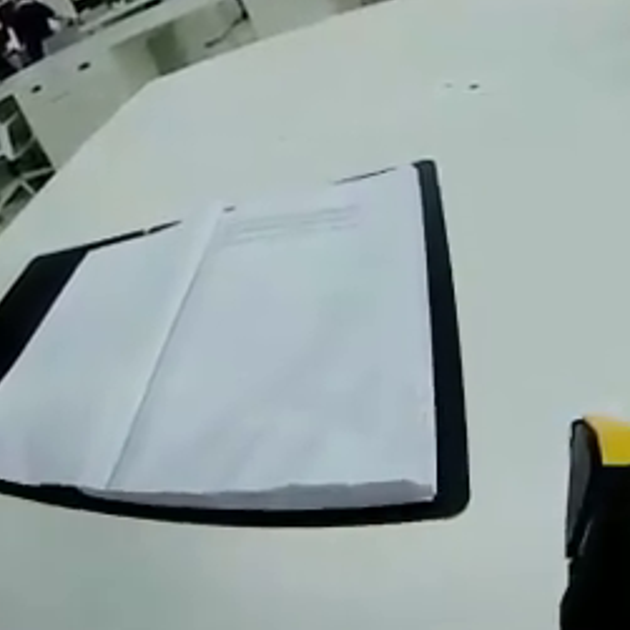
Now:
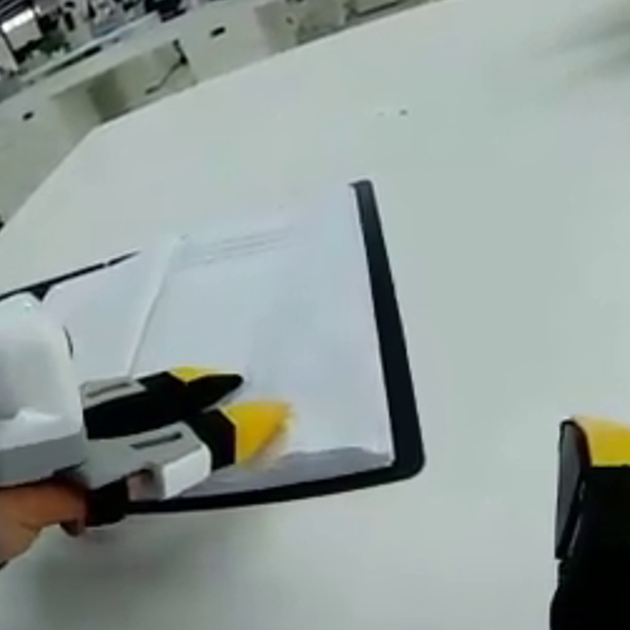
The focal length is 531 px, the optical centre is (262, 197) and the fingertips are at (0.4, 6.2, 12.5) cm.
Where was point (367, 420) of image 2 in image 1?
[412, 443]
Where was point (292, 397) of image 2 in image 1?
[333, 403]
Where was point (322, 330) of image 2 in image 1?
[371, 325]
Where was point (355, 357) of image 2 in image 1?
[404, 361]
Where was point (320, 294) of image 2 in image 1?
[372, 283]
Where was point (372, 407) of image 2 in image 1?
[418, 427]
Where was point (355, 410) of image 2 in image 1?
[399, 428]
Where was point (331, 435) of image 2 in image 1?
[372, 459]
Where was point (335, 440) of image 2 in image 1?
[376, 468]
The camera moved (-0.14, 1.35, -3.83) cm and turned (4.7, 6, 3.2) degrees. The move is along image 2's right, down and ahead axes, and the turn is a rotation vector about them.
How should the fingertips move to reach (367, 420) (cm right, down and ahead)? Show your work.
Match in image 1: (412, 443)
Lens distortion: too large to triangulate
Depth by eye ≈ 26.1 cm
Right of the camera ≈ 5.6 cm
Down from the camera ≈ 11.9 cm
From the fingertips = (right, down, depth) - fingertips = (5.6, 11.9, 26.1) - (0.4, 6.2, 12.5) = (5.2, 5.7, 13.6) cm
Would the fingertips close on that exact spot? no
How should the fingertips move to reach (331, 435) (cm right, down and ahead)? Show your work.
Match in image 1: (372, 459)
Lens distortion: large, but it mostly cancels out here
Corrected for the turn = (372, 459) rotated by (-4.7, -6, -3.2) degrees = (335, 505)
Shift in y = 505 - 435 = 70 px
Pixels from centre = 505 - 197 = 308 px
Depth = (focal length · move down - pixels from centre · move ahead) / shift = (531 · 1.35 - 308 · (-3.83)) / 70 = (716.85 - (-1179.64)) / 70 = 1896.49 / 70 = 27.1 cm
Right of the camera ≈ 3.9 cm
Down from the camera ≈ 13.2 cm
From the fingertips = (right, down, depth) - fingertips = (3.9, 13.2, 27.1) - (0.4, 6.2, 12.5) = (3.5, 7.0, 14.6) cm
Would the fingertips close on that exact spot? no
